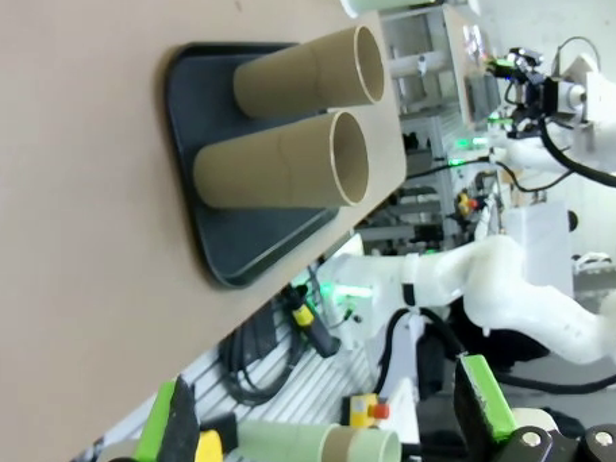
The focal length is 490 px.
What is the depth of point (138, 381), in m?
0.391
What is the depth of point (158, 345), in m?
0.419
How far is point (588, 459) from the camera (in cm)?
8.0
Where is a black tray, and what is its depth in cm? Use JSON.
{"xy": [239, 242], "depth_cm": 53.9}
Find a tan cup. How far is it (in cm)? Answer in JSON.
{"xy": [305, 164], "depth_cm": 40.6}
